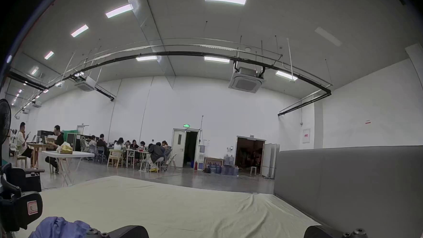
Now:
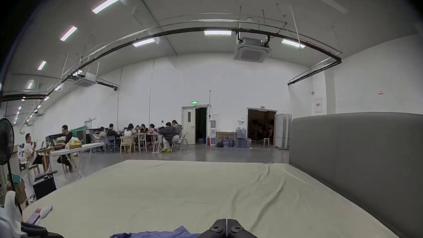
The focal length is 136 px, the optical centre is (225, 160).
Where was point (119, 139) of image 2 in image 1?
[108, 151]
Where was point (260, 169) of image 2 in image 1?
[245, 199]
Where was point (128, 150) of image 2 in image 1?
[115, 164]
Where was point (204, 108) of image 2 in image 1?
[195, 133]
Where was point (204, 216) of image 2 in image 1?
out of view
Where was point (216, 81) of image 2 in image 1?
[209, 107]
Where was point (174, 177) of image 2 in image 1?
[160, 201]
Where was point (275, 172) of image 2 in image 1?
[259, 203]
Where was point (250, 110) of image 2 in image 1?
[239, 138]
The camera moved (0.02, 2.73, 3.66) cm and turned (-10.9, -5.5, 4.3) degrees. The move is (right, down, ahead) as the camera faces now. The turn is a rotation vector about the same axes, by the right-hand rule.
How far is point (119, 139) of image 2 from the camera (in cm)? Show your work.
Match in image 1: (108, 151)
Lens distortion: too large to triangulate
Depth ≈ 457.0 cm
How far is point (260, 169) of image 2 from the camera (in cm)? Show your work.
Match in image 1: (245, 199)
Lens distortion: small
Without the rotation = (245, 199) rotated by (10.9, 5.5, -4.3) degrees = (260, 171)
Shift in y = 171 − 169 = 2 px, too small to triangulate
Depth ≈ 120.9 cm
